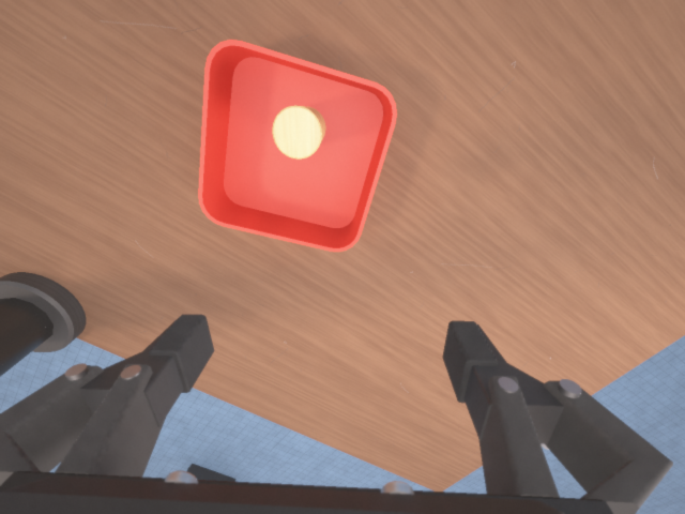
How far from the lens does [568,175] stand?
263 millimetres

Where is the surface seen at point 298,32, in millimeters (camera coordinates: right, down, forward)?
(-32, -161, 215)

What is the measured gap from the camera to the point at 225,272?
0.30 m

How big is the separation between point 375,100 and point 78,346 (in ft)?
4.82

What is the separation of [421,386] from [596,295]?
219mm

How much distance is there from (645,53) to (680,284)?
0.24 meters

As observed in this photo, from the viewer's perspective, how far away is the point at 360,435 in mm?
419

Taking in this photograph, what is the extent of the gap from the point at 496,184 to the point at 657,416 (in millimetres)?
1899

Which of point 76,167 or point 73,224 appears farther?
point 73,224

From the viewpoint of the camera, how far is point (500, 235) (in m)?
0.29

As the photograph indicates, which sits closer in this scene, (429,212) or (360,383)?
(429,212)

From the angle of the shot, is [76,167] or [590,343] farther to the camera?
[590,343]

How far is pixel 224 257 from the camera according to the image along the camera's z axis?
11.59 inches

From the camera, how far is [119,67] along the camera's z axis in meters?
0.22

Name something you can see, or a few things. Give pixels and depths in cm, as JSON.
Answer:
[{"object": "cylinder", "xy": [299, 131], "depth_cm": 18.2}, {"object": "tray", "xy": [274, 180], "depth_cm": 25.9}]

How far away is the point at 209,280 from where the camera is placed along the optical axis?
305 mm

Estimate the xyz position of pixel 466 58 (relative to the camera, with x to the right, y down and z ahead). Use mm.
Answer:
(92, -148, 224)

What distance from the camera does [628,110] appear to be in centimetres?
24.1
